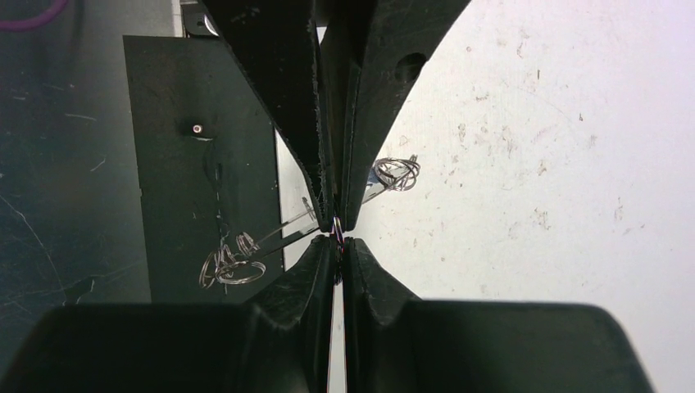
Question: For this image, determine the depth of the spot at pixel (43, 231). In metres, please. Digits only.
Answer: 0.320

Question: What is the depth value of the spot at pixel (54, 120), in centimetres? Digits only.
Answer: 31.6

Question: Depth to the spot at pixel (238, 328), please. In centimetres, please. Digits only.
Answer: 4.1

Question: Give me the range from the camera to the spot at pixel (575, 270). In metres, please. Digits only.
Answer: 0.506

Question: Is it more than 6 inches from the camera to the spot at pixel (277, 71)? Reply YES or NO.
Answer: NO

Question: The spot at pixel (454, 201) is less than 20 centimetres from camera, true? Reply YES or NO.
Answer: NO

